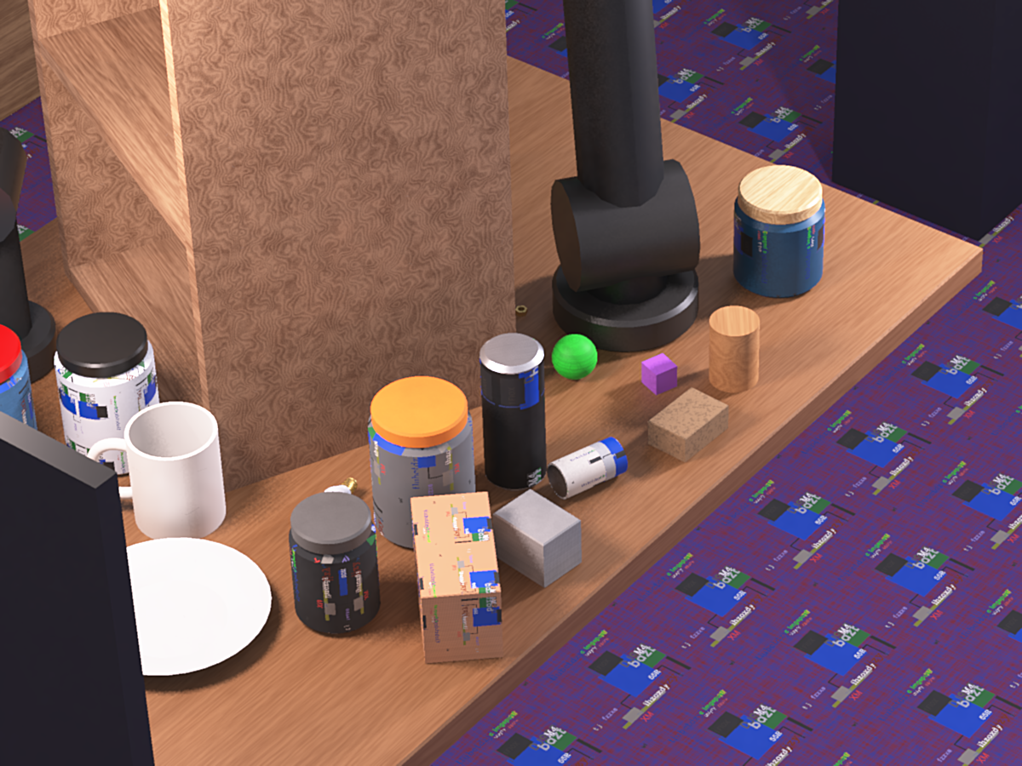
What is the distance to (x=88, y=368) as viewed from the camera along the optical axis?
2.841 metres

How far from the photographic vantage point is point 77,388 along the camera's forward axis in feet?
9.367

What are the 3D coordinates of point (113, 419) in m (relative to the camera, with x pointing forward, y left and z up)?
(2.870, 0.335, -0.031)

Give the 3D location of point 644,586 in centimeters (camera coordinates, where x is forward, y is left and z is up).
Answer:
(410.4, -16.1, -24.6)

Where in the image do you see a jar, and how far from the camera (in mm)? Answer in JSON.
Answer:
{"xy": [103, 380], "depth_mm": 2848}

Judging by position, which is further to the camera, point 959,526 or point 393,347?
point 959,526

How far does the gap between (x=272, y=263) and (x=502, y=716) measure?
126.7 cm

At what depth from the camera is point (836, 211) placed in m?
3.191

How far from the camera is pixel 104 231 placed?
3.121 metres

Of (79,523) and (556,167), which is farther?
(556,167)

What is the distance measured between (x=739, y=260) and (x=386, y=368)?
0.375 metres

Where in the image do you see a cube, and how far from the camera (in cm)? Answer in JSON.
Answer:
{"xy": [659, 374], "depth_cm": 296.9}

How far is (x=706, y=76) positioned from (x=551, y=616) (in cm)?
232.4

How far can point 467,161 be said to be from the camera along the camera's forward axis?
281.4cm

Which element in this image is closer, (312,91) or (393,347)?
(312,91)

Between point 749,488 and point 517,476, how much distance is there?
1.405 m

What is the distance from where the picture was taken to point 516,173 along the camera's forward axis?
325.5 centimetres

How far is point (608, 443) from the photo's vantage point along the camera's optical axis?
2879mm

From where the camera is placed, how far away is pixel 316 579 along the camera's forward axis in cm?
270.9
